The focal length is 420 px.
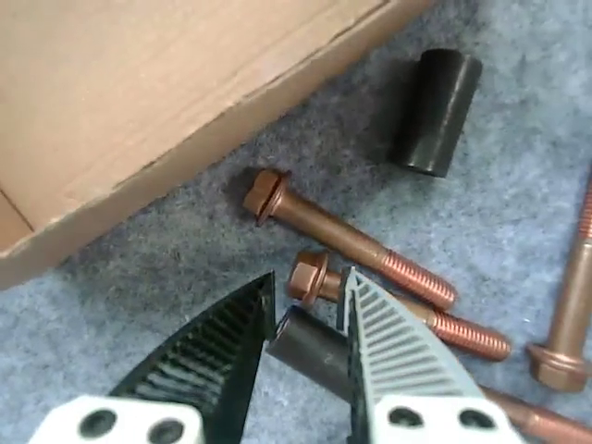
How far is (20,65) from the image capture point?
12.8cm

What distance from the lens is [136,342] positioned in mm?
142

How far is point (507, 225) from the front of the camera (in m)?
0.13

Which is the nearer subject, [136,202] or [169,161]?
[169,161]

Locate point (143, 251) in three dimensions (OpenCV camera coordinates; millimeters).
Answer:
(-48, 11, 137)

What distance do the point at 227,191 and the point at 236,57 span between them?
4.1 cm

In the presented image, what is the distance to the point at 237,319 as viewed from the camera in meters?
0.10

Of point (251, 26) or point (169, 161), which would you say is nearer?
point (169, 161)

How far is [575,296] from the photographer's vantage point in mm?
119

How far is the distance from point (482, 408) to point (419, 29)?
9.8 centimetres

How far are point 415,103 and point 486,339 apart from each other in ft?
0.24

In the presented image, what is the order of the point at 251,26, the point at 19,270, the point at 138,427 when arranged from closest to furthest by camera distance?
the point at 138,427, the point at 19,270, the point at 251,26

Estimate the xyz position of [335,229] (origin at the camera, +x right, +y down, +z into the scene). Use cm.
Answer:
(1.4, 0.4, 12.3)

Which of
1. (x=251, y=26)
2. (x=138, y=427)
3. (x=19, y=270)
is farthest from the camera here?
(x=251, y=26)

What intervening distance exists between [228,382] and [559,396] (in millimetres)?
114

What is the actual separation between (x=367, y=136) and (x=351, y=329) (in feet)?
0.19

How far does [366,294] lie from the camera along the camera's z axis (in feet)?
0.36

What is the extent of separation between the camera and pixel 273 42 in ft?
0.41

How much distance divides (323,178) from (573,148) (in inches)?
2.89

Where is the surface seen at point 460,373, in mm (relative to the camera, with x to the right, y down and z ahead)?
(34, 31, 84)

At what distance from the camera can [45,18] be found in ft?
0.41

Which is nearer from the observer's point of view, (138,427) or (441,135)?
(138,427)

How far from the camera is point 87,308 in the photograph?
0.465ft
